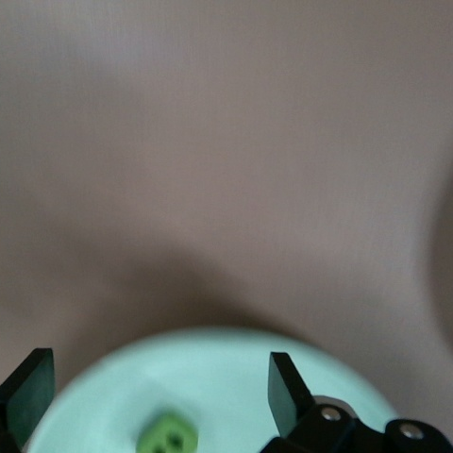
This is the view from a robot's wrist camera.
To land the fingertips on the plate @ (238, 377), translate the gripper 37 mm to the right, 12 mm down and 17 mm forward.
